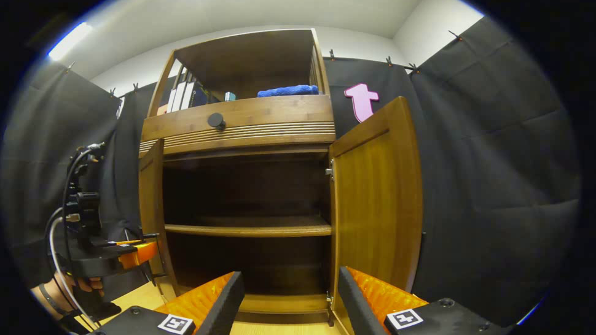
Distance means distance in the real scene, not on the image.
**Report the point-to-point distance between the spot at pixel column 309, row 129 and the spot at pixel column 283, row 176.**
39.2 cm.

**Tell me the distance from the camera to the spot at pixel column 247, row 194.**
80.0 cm.

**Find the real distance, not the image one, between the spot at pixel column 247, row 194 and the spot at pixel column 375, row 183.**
63.7 cm.

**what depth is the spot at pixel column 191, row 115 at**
46.8 cm.

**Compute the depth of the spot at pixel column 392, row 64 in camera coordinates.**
97.7 cm.

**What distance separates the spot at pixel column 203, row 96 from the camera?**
64.1 cm.

